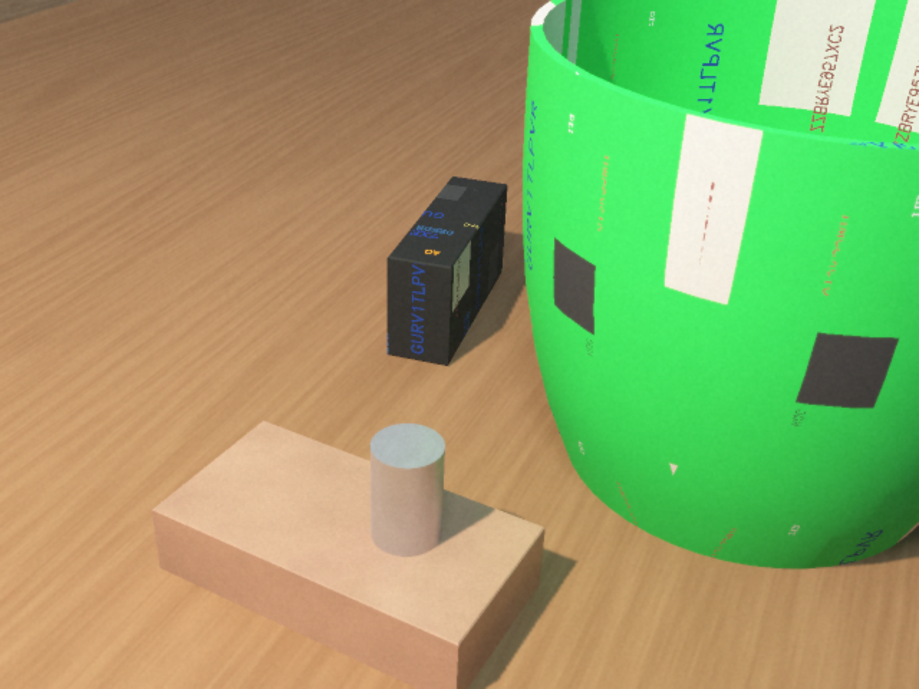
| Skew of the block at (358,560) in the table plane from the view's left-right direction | 29° |
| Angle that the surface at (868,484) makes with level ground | 79° |
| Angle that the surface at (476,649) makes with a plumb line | 0° |
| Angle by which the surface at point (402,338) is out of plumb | 0° |
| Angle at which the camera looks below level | 31° |
